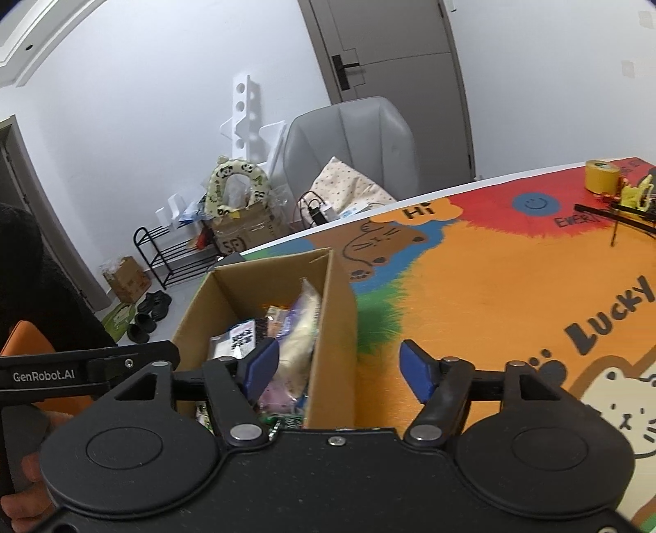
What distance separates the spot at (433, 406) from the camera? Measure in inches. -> The camera is 3 inches from the spot at (433, 406).
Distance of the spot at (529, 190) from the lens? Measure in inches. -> The depth is 19 inches.
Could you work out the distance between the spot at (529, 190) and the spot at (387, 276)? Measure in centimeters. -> About 35 centimeters.
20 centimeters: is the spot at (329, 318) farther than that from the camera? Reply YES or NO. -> YES
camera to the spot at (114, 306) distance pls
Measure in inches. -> About 87 inches from the camera.
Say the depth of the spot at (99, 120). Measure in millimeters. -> It's about 1492 millimeters away.
